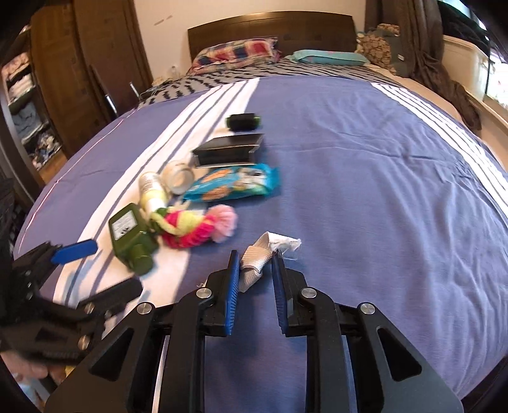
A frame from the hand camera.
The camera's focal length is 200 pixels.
| the bottle located at <133, 240> vs the teal wrapper located at <230, 182> closest | the bottle |
| the teal wrapper located at <230, 182> long side | 8.6 cm |
